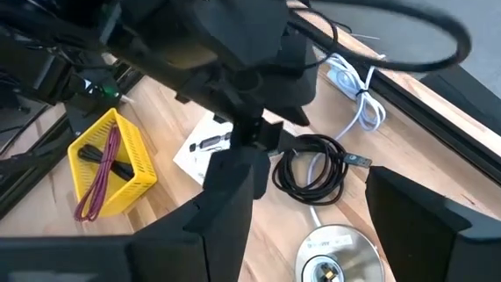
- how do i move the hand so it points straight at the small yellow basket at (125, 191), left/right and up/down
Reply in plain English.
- About 25.3 cm to the left and 18.6 cm down.
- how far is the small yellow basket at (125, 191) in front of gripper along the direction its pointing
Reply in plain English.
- About 26.7 cm, forward only.
